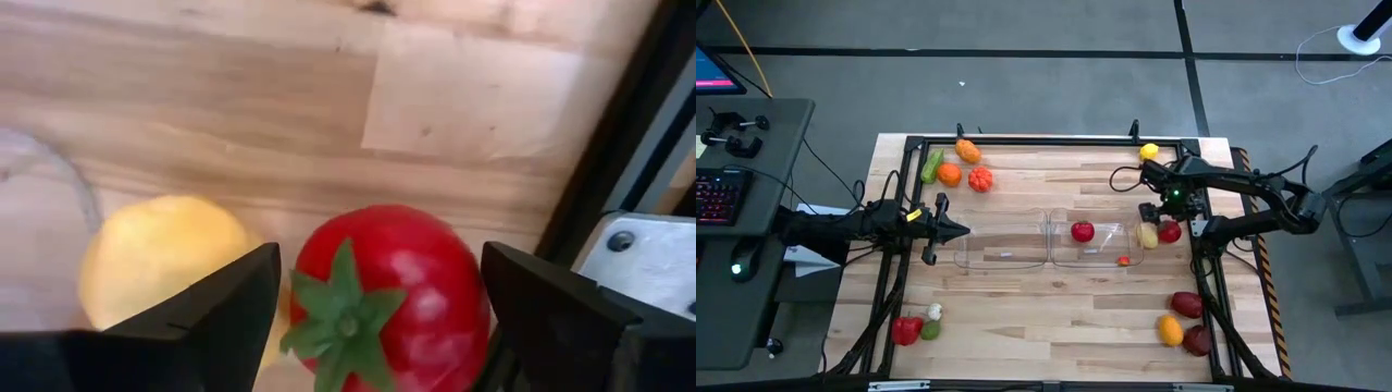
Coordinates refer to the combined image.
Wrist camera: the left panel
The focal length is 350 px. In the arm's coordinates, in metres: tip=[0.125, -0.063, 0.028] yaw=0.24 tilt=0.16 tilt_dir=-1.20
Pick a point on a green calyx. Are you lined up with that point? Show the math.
Green calyx: pixel (392, 300)
Where the gripper would land: (388, 258)
Offset right in the picture ≈ -0.001 m
Offset up in the picture ≈ 0.000 m
Picture right, in the arm's axes = (cos(yaw), sin(yaw)) = (cos(0.24), sin(0.24)) = (0.971, 0.238)
Picture up, in the arm's axes = (-sin(yaw), cos(yaw)) = (-0.238, 0.971)
Move = offset right × picture right + offset up × picture up = -0.001 × (0.971, 0.238) + 0.000 × (-0.238, 0.971) = (-0.001, 0.000) m
Target = tip + move = (0.125, -0.063) + (-0.001, 0.000) = (0.124, -0.063) m
Distance to move = √((-0.001)² + 0.000²) = 0.001 m
Lined up (within 0.02 m)? 0.001 < 0.02, so yes
